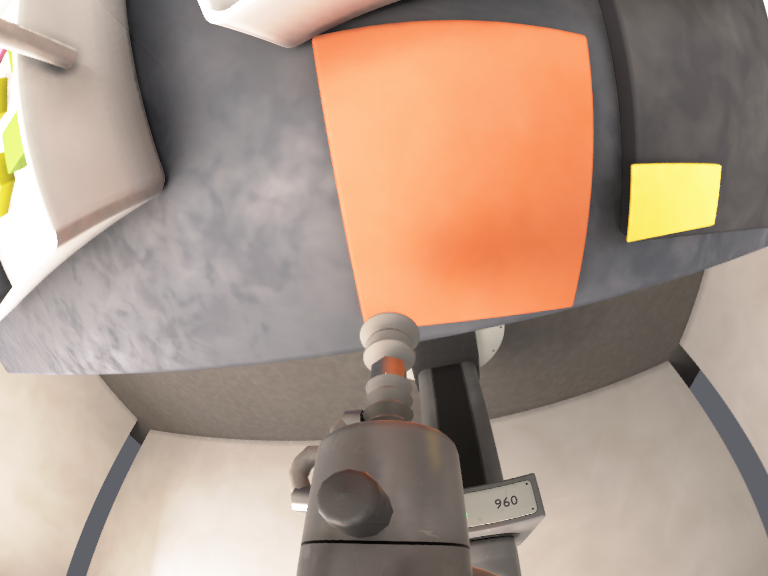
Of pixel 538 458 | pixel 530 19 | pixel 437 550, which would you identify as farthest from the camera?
pixel 538 458

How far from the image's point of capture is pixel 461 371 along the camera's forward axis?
95.7cm

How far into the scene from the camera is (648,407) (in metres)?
1.229

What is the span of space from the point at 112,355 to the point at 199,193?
28.1 cm

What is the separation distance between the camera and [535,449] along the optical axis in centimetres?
134.3

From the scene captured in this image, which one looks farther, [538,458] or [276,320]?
[538,458]

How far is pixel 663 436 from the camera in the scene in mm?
1032

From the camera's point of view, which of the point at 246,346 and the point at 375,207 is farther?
the point at 246,346

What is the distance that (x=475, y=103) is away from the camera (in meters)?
0.124

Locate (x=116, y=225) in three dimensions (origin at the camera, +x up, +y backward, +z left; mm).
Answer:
(52, -176, 224)

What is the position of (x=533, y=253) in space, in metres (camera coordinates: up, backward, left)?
(0.021, -0.165, -0.090)

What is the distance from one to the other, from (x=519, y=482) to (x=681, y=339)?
205.8 centimetres

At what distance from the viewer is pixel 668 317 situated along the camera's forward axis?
3.983 feet

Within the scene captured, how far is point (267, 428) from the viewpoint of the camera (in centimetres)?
173.0

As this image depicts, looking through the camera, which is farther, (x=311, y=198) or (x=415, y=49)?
(x=311, y=198)

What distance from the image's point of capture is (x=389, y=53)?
0.370ft

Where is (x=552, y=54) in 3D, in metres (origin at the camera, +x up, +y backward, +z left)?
(0.122, -0.105, -0.088)

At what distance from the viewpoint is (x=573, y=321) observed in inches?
48.26

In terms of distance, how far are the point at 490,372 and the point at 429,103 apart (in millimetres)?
1458

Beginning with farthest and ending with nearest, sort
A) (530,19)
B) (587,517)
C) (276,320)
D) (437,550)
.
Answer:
(587,517)
(276,320)
(530,19)
(437,550)

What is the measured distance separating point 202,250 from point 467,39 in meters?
0.212

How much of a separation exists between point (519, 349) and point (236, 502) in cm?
191.2

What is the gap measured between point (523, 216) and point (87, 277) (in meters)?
0.392
